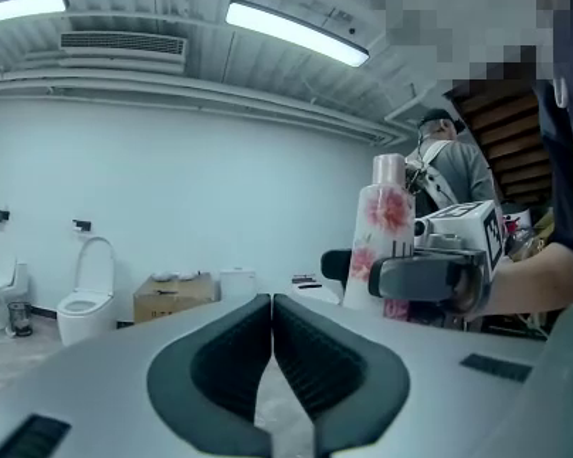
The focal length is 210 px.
I want to know how far pixel 149,40 is from the camera. A rough figure will do.
Approximately 1.3 metres.
Pixel 304,149 vs pixel 193,253, which is nearer the lens?
Pixel 193,253.
Which one is closer up, pixel 210,65 or pixel 216,40?
Pixel 216,40.
Estimate how far pixel 149,40 lies from pixel 210,65 in the physical scene. A rough figure will do.
Approximately 0.9 metres.
I'd like to know the distance between pixel 81,143 and pixel 216,40. A rough figure will do.
Approximately 2.1 metres.
What's the distance to pixel 81,143 from the camera position? A rough figure will do.
Approximately 1.8 metres.
